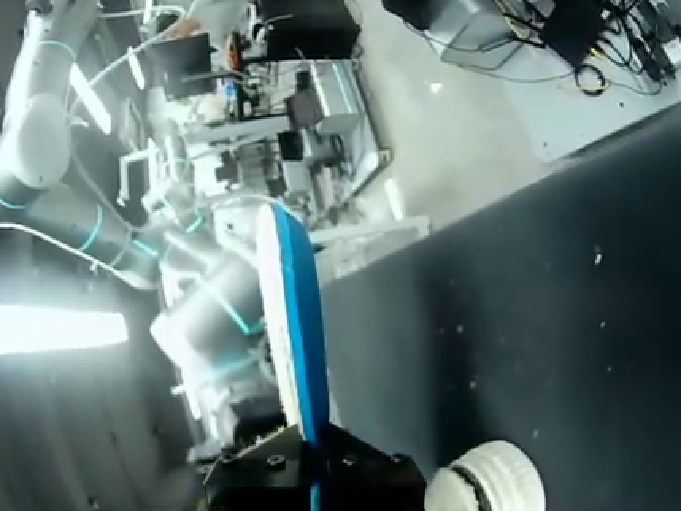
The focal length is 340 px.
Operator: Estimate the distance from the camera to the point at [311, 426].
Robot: 0.09 m
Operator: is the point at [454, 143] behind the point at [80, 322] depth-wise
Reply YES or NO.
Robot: NO
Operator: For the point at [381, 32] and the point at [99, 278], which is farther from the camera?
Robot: The point at [99, 278]
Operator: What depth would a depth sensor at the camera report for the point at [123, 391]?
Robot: 3.63 m
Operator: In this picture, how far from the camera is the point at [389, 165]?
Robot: 1.82 m
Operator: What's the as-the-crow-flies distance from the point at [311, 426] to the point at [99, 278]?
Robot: 4.65 m
